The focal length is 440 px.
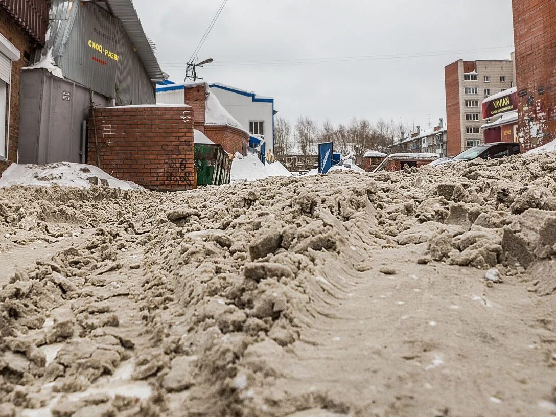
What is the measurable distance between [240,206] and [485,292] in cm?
222

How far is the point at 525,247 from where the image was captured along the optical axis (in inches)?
80.0

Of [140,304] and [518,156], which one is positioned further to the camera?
[518,156]

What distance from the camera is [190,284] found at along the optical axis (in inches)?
83.7

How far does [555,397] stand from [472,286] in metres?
0.74

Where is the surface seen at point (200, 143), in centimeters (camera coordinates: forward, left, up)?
(981, 172, 144)

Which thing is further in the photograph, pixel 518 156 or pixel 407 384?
pixel 518 156

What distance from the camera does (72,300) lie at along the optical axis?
234cm

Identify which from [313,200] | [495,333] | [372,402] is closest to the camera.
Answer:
[372,402]

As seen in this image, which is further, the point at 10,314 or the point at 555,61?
the point at 555,61

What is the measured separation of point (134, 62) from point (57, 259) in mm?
10924

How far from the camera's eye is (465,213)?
8.95 feet

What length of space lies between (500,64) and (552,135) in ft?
150

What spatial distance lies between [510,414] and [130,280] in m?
2.07

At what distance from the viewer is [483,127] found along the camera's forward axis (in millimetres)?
26614

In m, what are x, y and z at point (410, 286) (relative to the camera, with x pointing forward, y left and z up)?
(1.91, -0.57, -0.33)

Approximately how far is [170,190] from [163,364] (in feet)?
24.8

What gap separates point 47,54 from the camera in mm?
8122

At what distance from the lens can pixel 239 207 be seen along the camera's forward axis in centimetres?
366

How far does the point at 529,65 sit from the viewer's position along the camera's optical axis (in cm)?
1062

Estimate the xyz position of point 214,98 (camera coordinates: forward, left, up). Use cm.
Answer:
(1973, 283, 489)

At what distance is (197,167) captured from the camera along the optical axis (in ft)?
32.1

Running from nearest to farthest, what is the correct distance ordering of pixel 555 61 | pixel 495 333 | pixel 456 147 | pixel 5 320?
pixel 495 333, pixel 5 320, pixel 555 61, pixel 456 147
